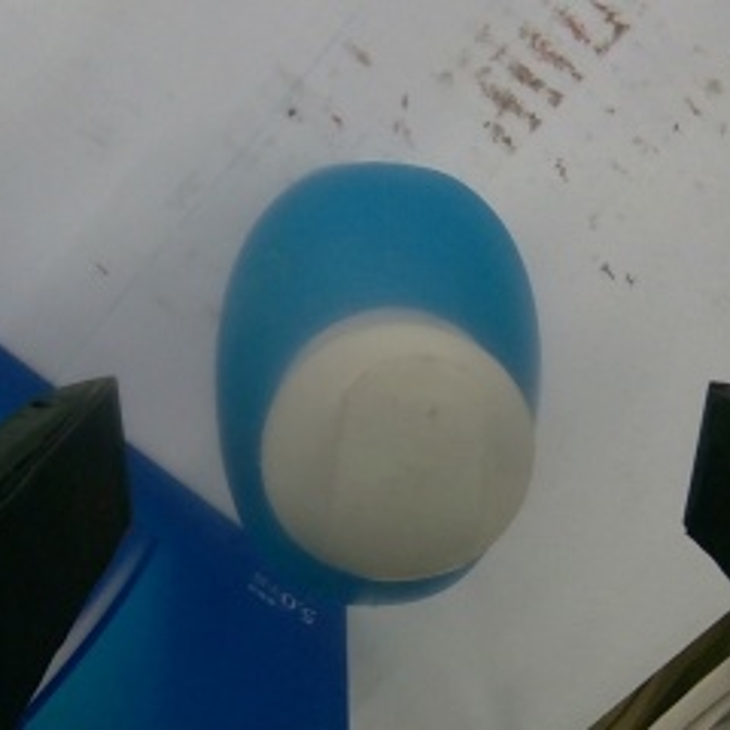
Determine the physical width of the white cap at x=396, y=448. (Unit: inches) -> about 1.2 inches
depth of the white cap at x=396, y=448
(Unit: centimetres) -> about 7.0 centimetres
